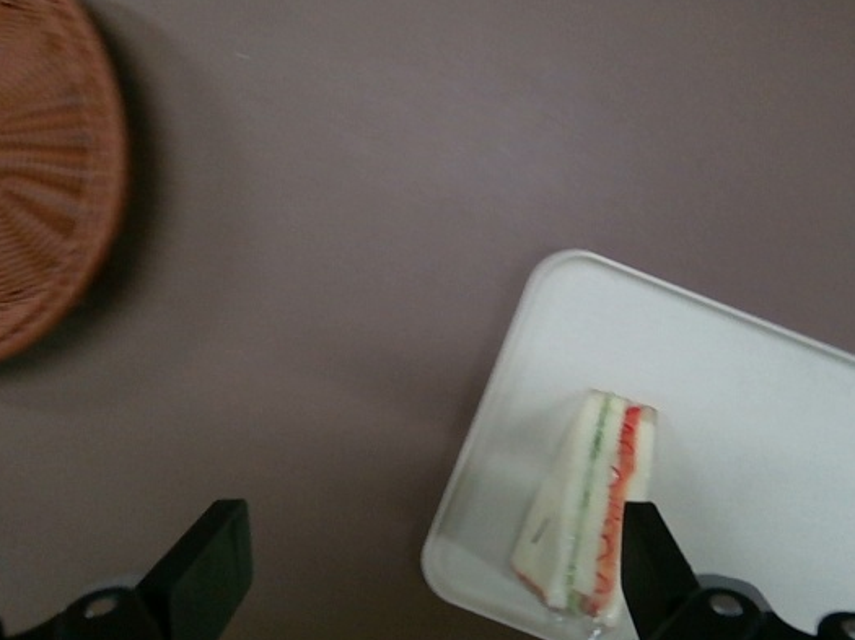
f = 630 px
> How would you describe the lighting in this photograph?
The lighting is rather dim and soft, with diffuse shadows on the surface.
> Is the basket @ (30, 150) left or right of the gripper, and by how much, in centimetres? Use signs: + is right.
-29.9
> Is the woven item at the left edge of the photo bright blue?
No, the woven item at the left edge is reddish-brown.
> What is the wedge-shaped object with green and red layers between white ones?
It is a sandwich.
